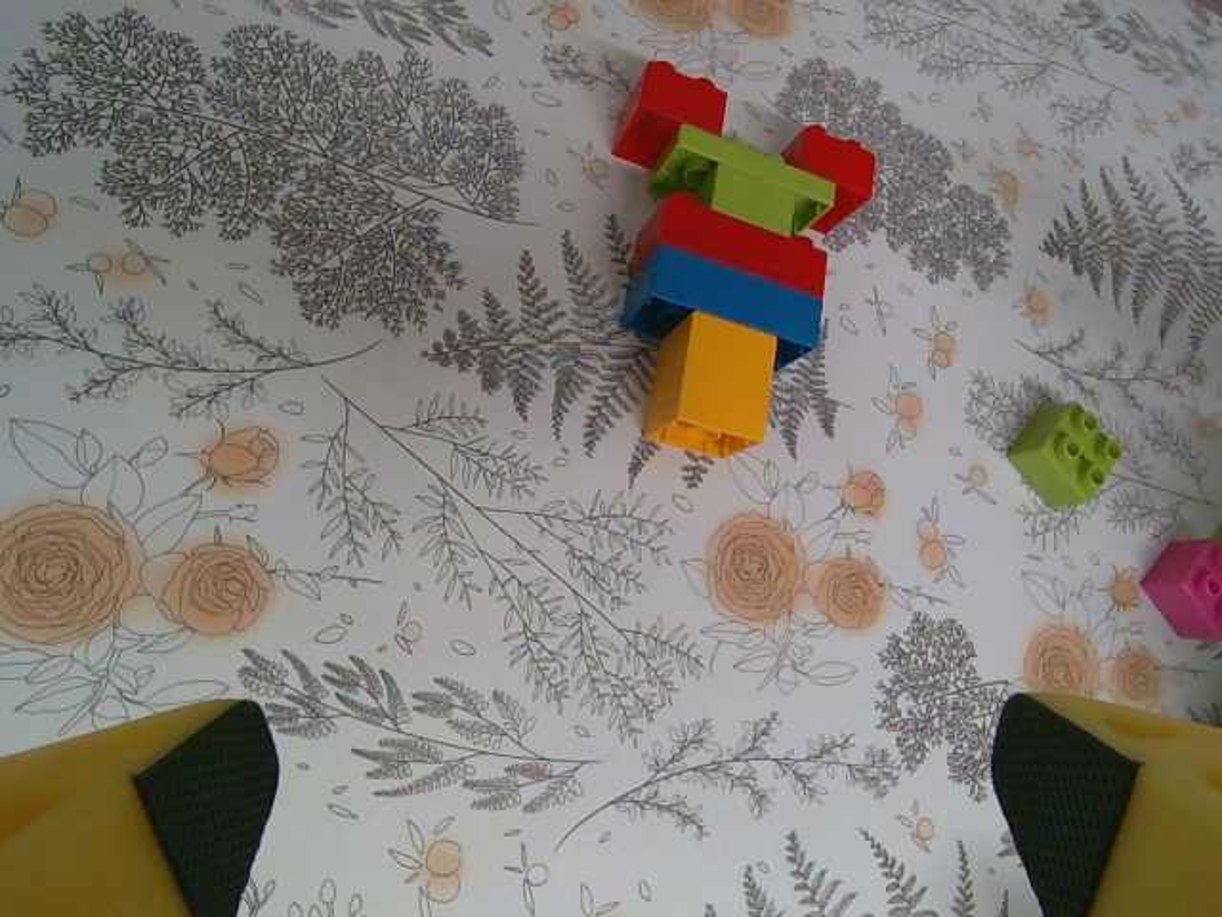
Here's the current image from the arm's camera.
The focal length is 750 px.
Input: Can you estimate how wide the orange brick located at (705,383) actually is? A rough figure will do.
Output: About 4 centimeters.
Input: The small light green brick located at (1068,453) less wide than 9 centimeters? (Y/N)
Output: Y.
Input: Which of these two is further from the camera: the small light green brick located at (1068,453), the orange brick located at (705,383)?
Output: The small light green brick.
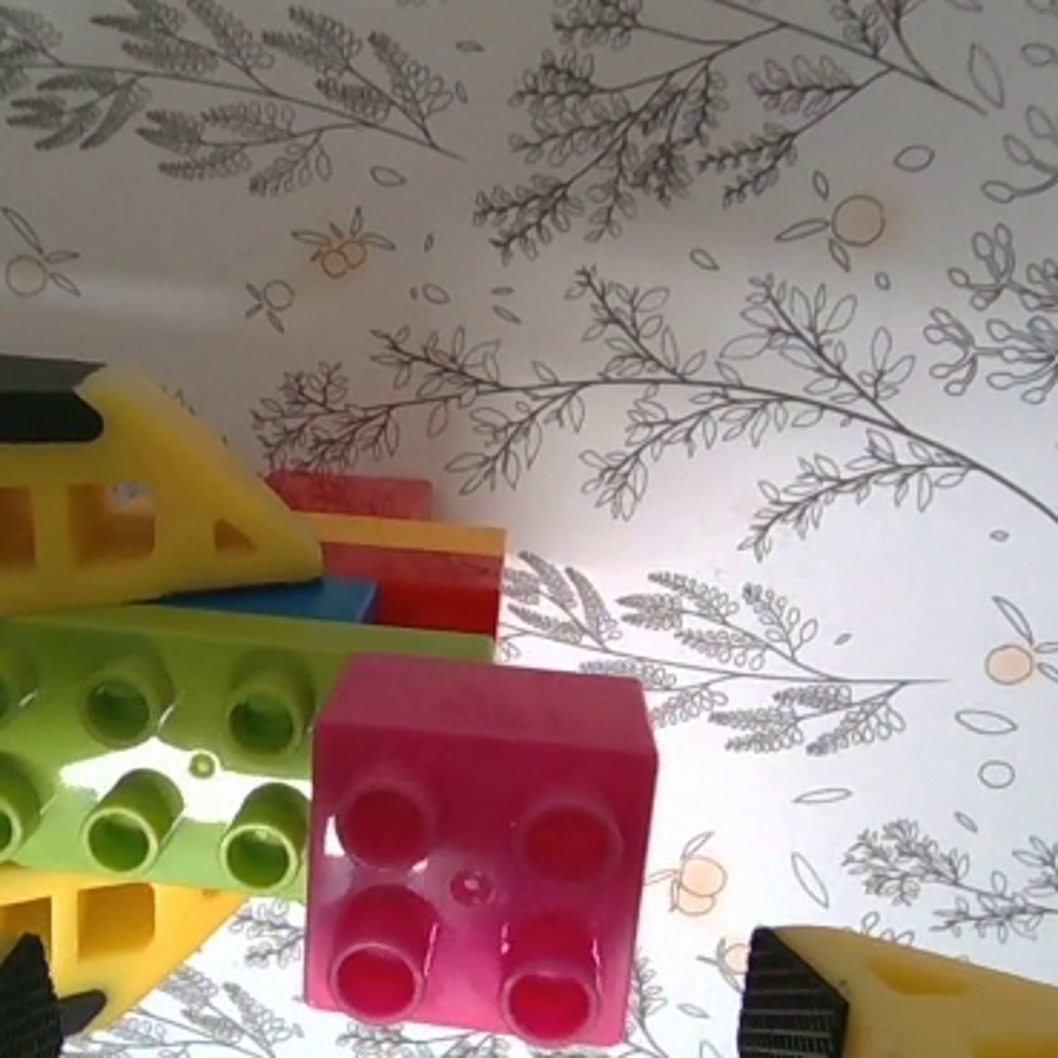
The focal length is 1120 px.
Input: Can you estimate how wide the magenta brick located at (485,847) actually is? A rough figure will do.
Output: About 3 centimeters.
